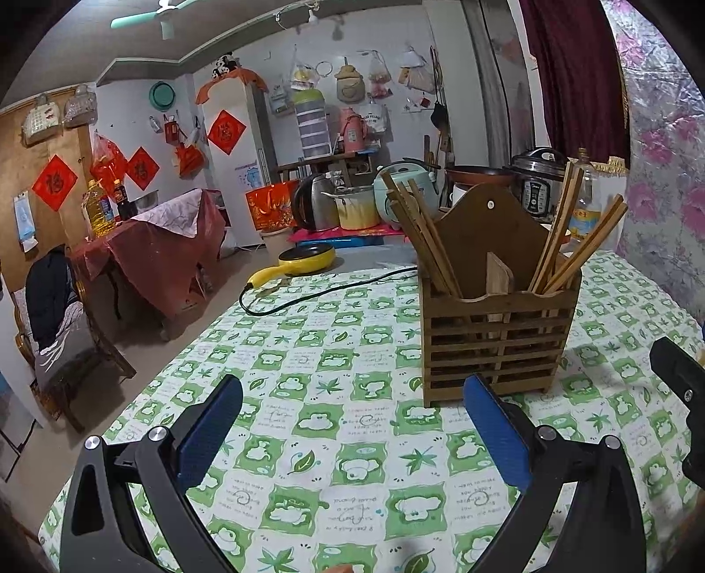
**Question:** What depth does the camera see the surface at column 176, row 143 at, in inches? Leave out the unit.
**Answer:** 79.4

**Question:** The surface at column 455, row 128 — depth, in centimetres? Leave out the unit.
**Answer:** 173.8

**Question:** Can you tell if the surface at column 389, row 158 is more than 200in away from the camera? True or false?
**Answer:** false

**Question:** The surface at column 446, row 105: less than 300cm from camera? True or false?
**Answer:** true

